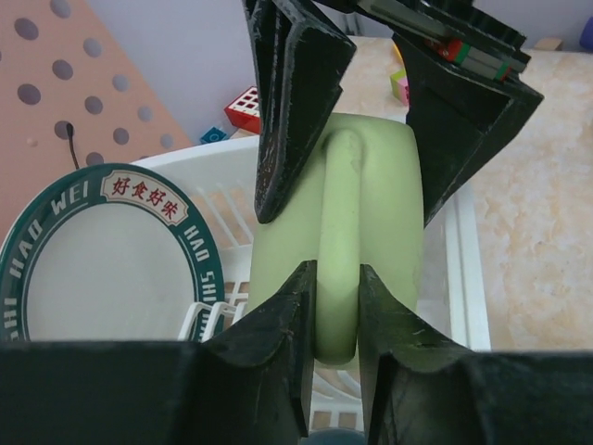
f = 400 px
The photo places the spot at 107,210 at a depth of 30.8 cm.
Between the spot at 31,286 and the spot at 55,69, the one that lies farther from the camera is the spot at 55,69.
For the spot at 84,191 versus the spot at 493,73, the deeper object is the spot at 84,191.
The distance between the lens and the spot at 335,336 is 12.1 cm.
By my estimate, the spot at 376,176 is 15.4 cm from the camera.
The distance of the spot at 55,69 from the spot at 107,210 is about 21.6 cm.
